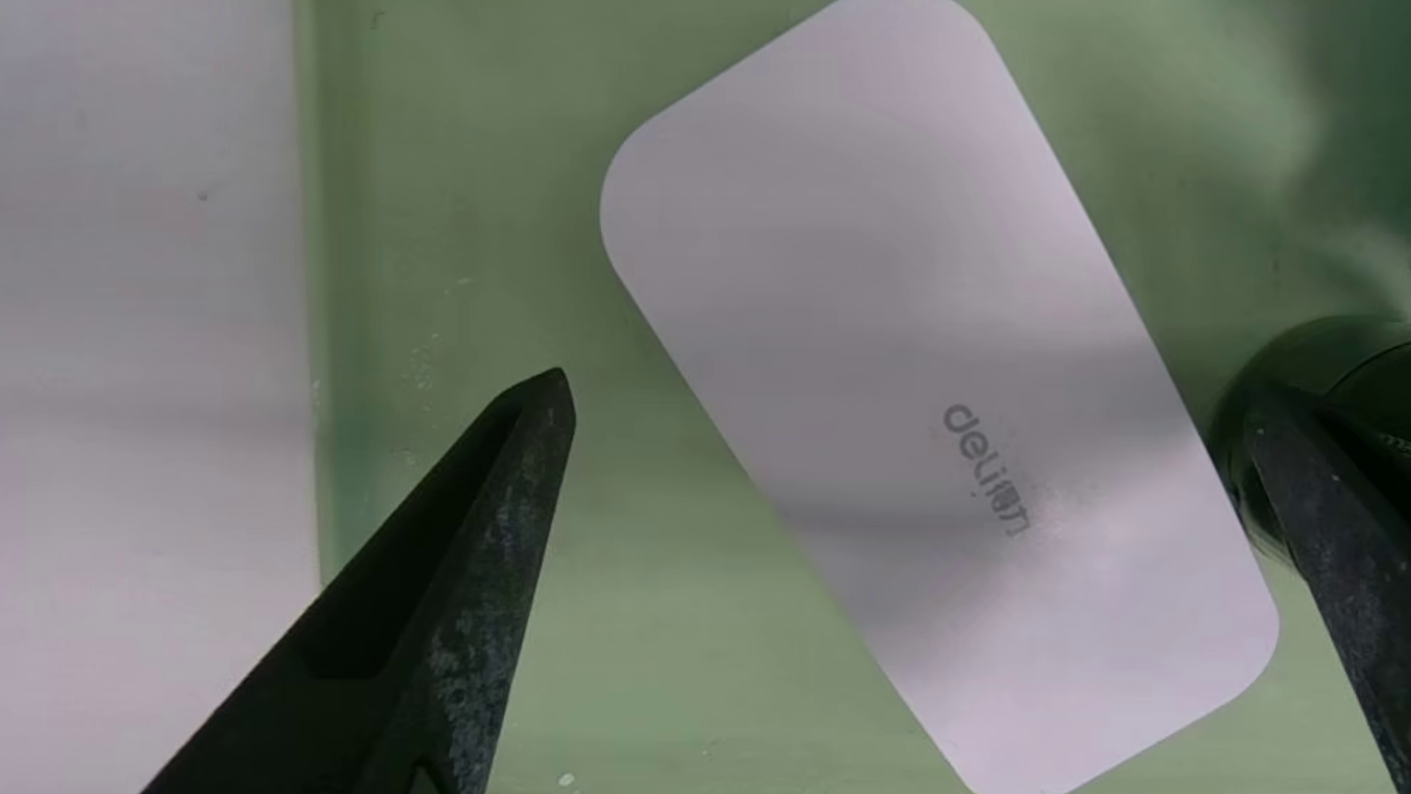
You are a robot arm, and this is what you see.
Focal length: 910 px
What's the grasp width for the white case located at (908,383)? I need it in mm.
approx. 60 mm
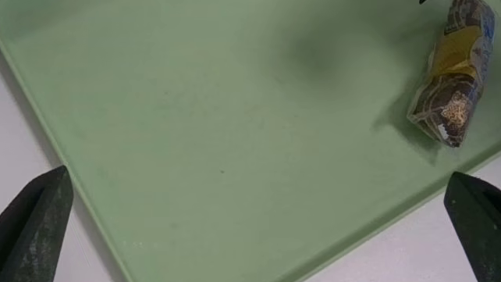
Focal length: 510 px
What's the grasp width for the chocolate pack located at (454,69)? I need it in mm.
approx. 42 mm
